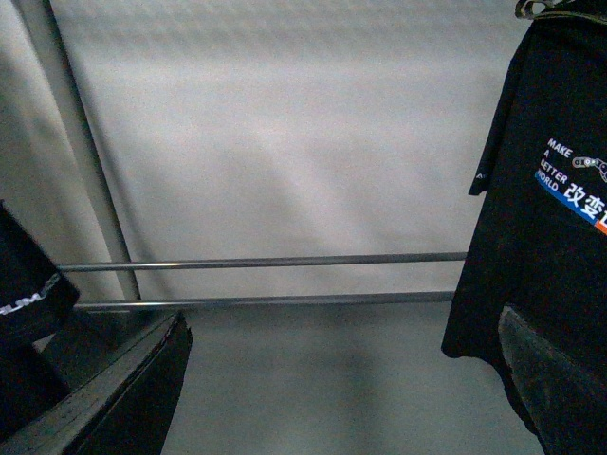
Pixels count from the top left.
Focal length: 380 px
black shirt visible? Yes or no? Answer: Yes
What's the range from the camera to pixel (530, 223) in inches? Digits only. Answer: 26.6
